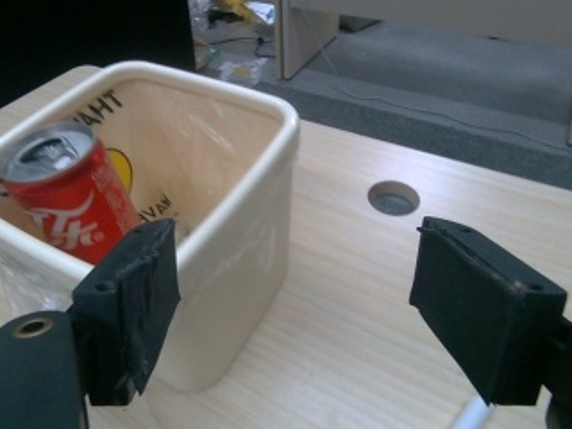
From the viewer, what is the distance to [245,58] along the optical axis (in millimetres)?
1914

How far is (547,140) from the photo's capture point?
56.90 inches

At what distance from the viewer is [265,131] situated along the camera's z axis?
0.847 ft

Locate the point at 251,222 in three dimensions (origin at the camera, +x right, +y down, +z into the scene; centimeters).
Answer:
(-1.9, 0.4, 20.6)

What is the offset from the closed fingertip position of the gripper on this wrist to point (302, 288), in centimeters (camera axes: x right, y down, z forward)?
(1.2, 5.4, 20.7)

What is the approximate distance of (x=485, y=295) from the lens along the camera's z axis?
7.5 cm

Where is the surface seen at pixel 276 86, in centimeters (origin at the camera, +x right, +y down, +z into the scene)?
(-4.7, -56.7, 172.2)

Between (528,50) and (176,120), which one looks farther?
(528,50)

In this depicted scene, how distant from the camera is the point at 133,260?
3.00 inches

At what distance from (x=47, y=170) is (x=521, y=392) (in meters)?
0.214

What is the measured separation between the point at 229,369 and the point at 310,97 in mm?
1517

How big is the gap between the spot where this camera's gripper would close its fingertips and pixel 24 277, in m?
0.175

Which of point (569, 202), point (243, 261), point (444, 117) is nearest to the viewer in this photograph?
point (243, 261)

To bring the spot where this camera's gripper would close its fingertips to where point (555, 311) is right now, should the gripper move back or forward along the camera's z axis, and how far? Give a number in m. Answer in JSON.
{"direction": "back", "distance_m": 0.045}

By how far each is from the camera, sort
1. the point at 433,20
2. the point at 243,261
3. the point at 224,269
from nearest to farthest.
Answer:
the point at 224,269 → the point at 243,261 → the point at 433,20

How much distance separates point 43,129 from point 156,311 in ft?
0.640

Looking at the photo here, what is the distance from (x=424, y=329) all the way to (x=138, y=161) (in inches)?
10.31

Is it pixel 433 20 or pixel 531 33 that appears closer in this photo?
pixel 531 33

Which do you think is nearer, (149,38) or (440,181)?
(440,181)

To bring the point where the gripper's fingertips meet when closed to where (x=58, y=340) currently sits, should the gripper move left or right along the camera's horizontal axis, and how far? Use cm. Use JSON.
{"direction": "left", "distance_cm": 3.6}

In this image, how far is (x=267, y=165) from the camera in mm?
202

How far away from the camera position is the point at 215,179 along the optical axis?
0.313 meters

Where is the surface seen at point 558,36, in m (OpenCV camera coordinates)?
(0.828, -0.543, 1.235)

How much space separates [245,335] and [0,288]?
22.6cm

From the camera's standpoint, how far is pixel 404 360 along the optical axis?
0.281 meters

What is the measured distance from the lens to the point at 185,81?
265 mm
